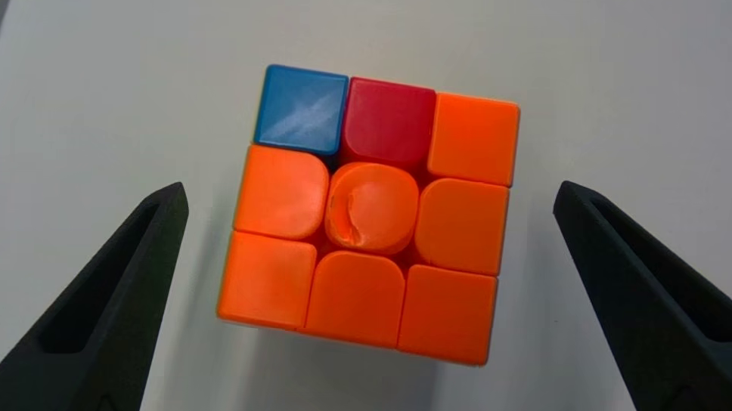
[request] Estimate the distance between the camera and the point at 680,220. (Unit: metres) Number only.
[reply] 0.161
[request] distance camera the point at 387,106
(Unit: metres) Number only.
[reply] 0.107
[request] How far do you reckon the point at 485,285 is from the point at 72,264? (Unit: metres) Number only.
[reply] 0.132
[request] The point at 569,360: less than 0.083 m from camera? (Y/N)
[reply] N
[request] Could you check which is nearer to the camera, the point at 137,10 or the point at 485,285?
[reply] point at 485,285
[request] How far from the camera would you say the point at 72,264 is? (Unit: metres) Number only.
[reply] 0.154
[request] How far does the point at 190,287 lie from the point of view of this shot? (Unit: metres) Number only.
[reply] 0.154
